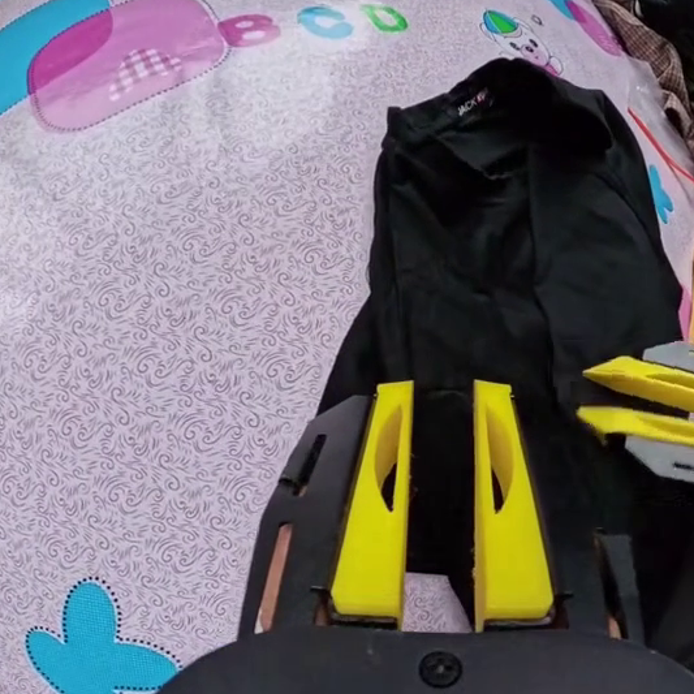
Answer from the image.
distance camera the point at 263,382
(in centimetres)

About 20.6cm from the camera.

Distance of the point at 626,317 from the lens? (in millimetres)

240mm.

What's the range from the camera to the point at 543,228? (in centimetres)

Roughly 26.8cm.

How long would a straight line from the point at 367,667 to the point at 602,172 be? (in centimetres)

Roughly 37.2cm.

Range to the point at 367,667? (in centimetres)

Around 4.2cm.

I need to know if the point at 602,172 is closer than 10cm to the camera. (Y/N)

N

